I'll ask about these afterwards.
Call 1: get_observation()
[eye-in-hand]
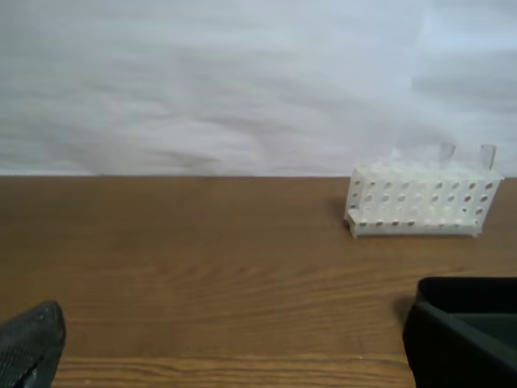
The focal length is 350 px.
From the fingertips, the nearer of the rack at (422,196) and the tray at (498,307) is the tray.
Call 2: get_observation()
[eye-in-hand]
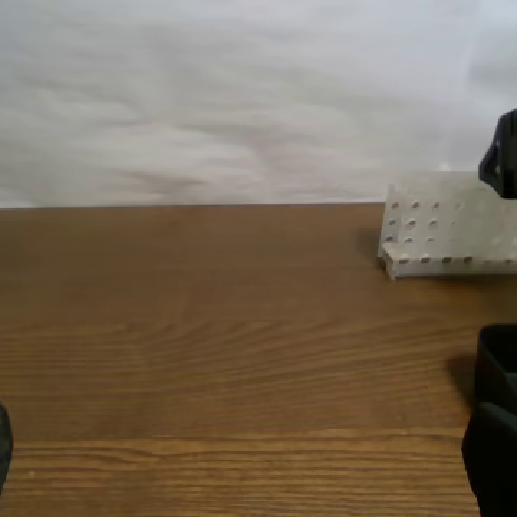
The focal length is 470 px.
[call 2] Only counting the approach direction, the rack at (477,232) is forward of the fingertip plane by thirty-five centimetres.
